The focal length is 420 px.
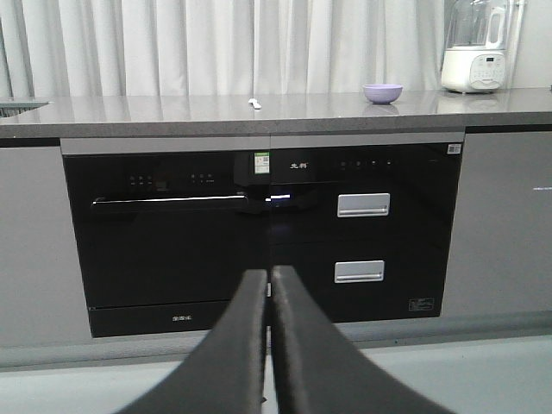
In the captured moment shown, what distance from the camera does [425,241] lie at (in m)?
1.348

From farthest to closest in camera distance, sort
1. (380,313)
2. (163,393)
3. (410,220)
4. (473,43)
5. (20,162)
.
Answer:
(473,43)
(380,313)
(410,220)
(20,162)
(163,393)

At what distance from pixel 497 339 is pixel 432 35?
1219mm

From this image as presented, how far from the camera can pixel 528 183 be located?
1.349 meters

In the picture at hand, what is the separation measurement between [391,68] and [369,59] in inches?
4.26

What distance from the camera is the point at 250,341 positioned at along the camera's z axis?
0.079 m

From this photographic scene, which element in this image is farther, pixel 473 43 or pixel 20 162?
pixel 473 43

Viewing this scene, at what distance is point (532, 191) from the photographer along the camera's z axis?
1359mm

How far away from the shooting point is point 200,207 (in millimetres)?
1232

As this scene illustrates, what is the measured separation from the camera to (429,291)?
1.457m

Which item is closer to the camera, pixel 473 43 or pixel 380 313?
pixel 380 313

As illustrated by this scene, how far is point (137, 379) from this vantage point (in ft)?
4.466

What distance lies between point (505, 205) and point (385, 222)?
15.98 inches

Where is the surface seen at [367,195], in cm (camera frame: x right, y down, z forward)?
(30.2, 1.9, 127.2)

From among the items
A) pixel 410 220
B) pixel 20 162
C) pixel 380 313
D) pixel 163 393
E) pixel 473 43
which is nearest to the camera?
pixel 163 393

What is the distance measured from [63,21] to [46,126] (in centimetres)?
73.6

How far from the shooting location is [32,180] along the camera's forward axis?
1210 mm

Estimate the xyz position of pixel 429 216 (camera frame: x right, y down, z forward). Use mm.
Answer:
(499, 86, 1319)

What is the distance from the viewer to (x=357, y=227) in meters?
1.305

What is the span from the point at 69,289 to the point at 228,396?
4.549ft

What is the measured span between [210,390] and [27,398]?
1.541 meters

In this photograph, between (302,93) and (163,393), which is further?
(302,93)

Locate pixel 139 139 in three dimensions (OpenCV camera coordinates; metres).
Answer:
(-0.358, -0.140, 1.204)
